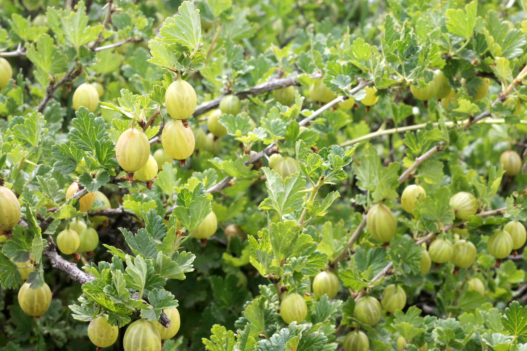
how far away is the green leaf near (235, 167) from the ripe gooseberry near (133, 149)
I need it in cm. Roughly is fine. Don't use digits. ten centimetres
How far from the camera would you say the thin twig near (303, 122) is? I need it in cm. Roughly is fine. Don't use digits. forty-one centimetres
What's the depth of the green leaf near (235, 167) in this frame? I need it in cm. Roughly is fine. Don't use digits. thirty-nine centimetres
